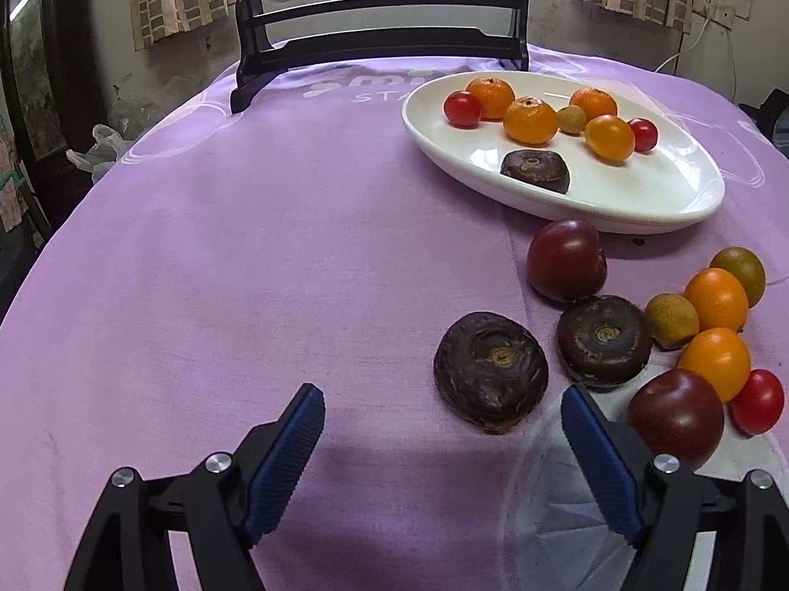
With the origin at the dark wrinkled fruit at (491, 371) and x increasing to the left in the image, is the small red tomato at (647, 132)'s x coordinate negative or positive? Negative
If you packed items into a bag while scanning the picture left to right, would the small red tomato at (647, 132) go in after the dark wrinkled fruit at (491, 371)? Yes
